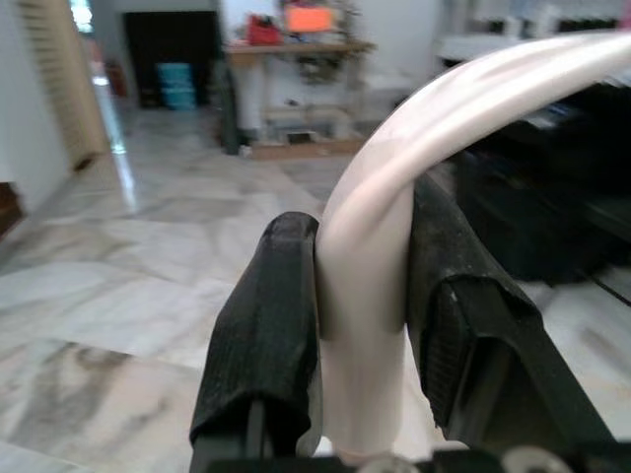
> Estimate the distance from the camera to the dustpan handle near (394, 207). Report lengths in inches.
roughly 2.7 in
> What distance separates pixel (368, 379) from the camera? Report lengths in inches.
roughly 3.4 in
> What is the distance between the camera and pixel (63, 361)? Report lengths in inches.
roughly 44.0 in
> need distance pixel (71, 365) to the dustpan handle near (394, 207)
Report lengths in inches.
roughly 51.2 in
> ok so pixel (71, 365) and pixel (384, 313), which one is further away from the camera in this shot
pixel (71, 365)
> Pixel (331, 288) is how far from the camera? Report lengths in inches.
roughly 3.0 in
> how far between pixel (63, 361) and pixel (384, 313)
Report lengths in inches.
roughly 51.8 in
